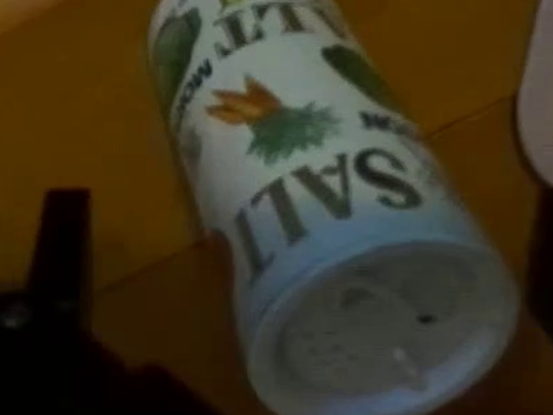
Depth reading at the spot at (99, 80)? In inches, please.
=> 9
Depth reading at the spot at (217, 58)? In inches, please.
=> 7
Depth reading at the spot at (208, 395)? In inches, please.
=> 12
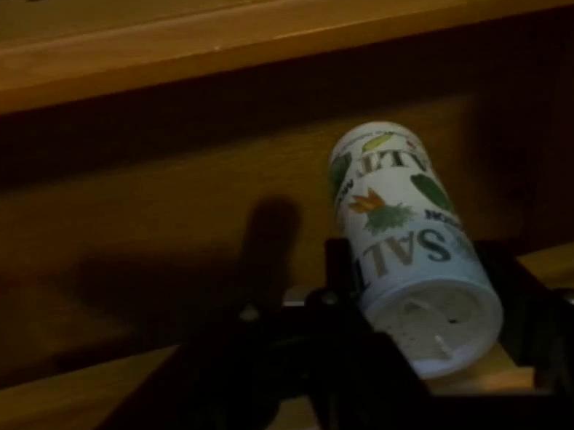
Depth reading at the spot at (322, 85)? In inches, please.
=> 16
Depth reading at the spot at (479, 146)? In inches, please.
=> 18
Depth reading at the spot at (559, 124)? In inches, please.
=> 16
